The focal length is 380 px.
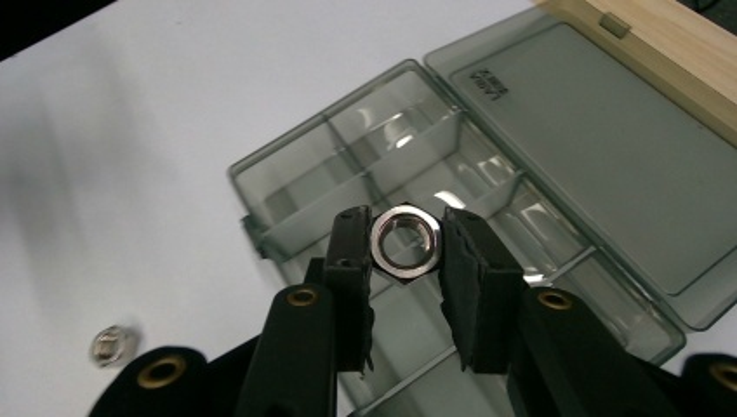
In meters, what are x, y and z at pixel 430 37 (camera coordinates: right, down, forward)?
(0.047, -0.129, 0.284)

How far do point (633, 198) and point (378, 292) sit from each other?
6.02 inches

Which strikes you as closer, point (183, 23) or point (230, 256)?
point (230, 256)

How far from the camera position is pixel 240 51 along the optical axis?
0.32 m

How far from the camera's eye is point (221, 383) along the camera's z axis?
0.06m

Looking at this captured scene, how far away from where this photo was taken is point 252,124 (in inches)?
11.16

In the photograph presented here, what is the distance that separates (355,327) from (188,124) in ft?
0.90

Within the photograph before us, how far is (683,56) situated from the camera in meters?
0.24

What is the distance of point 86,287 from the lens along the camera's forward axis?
10.07 inches

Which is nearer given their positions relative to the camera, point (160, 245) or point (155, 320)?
point (155, 320)

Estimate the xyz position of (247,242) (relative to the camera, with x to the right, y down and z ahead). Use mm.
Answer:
(-78, 22, 247)

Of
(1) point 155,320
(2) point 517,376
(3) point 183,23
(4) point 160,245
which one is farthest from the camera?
(3) point 183,23

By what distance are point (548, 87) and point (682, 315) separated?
0.15 metres

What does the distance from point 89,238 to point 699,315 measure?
37.5 centimetres

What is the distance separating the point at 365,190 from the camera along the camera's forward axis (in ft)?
0.72

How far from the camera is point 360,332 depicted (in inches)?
3.04

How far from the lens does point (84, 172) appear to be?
0.970 feet
